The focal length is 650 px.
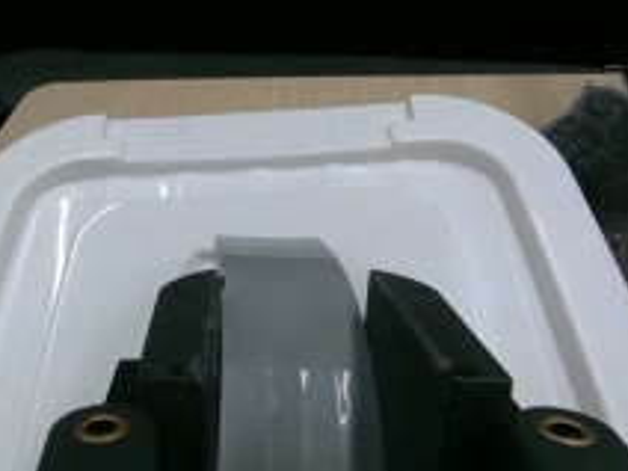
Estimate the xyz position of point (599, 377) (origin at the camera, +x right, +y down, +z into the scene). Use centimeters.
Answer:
(5.2, 2.6, 12.2)

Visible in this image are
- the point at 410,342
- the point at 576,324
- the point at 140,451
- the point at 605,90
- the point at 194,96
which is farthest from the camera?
the point at 194,96

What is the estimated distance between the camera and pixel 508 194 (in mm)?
176

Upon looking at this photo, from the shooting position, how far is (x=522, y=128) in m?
0.191

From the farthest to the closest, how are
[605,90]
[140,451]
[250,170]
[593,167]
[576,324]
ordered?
[605,90], [593,167], [250,170], [576,324], [140,451]

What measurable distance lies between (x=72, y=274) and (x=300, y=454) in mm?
105

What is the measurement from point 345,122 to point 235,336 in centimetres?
11.7

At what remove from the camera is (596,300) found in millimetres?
141

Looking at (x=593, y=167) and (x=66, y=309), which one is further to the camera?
(x=593, y=167)

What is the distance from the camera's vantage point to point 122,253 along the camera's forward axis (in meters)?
0.164

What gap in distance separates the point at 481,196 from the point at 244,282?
0.324 feet

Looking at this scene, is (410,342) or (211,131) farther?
(211,131)

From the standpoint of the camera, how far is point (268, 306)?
9.3 cm

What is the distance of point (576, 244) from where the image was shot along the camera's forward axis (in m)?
0.158

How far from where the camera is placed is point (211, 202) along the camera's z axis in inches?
6.83

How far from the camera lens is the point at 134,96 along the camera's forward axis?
565mm

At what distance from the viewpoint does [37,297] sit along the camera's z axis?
156 millimetres

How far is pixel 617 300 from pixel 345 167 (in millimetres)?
76

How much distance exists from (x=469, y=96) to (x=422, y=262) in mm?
390

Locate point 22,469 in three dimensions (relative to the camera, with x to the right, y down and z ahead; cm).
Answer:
(-5.6, 4.5, 11.6)

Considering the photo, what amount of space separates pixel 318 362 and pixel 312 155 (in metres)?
0.104

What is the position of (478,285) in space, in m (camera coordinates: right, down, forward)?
(0.037, 0.012, 0.153)
